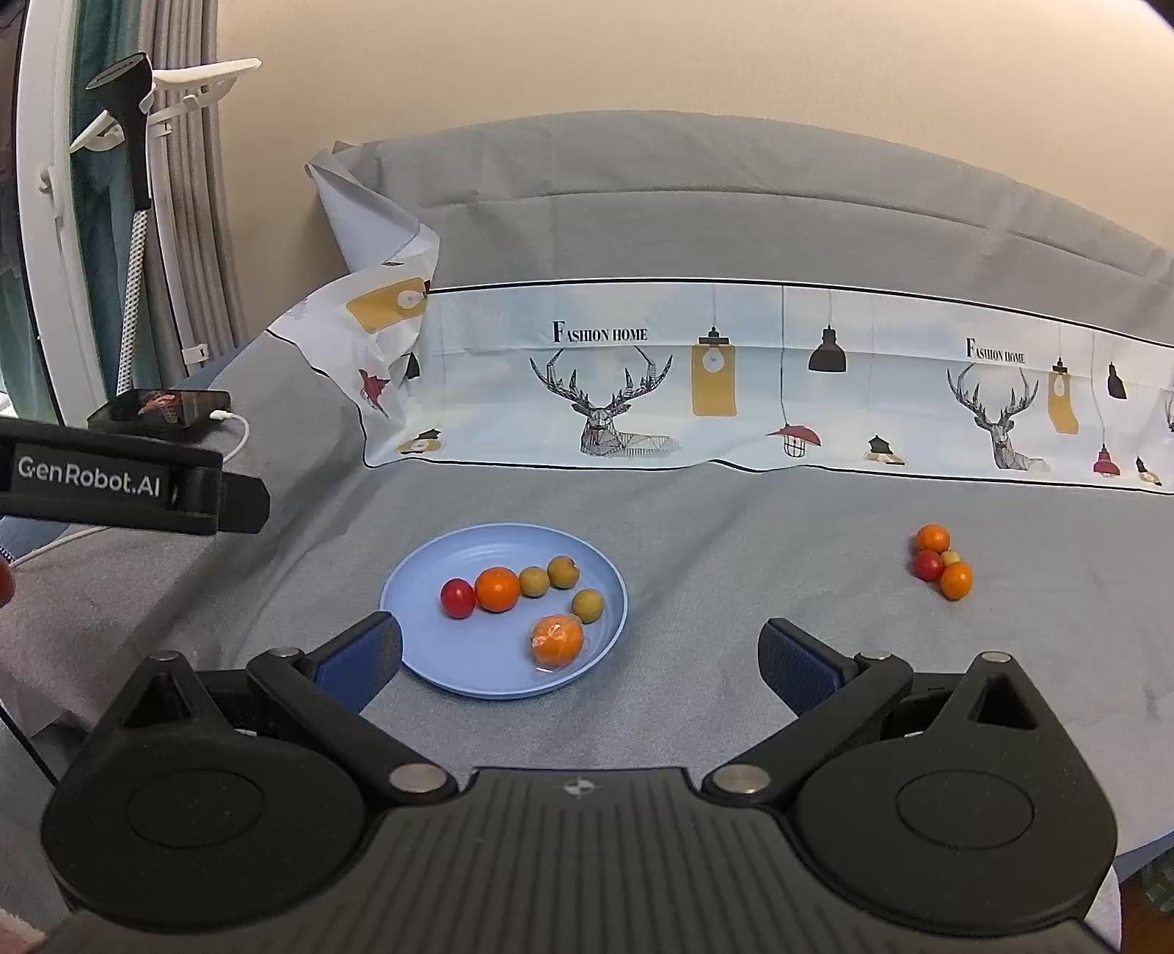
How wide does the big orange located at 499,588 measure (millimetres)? Roughly 37 mm.
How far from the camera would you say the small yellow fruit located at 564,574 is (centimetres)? Roughly 46.6 cm.
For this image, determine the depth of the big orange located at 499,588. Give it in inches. Roughly 17.2 in.
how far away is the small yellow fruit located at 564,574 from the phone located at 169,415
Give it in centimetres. Roughly 39.1 cm.
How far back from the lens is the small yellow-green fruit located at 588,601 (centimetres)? Roughly 43.5 cm.
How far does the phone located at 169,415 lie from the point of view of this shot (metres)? Roughly 0.390 m.
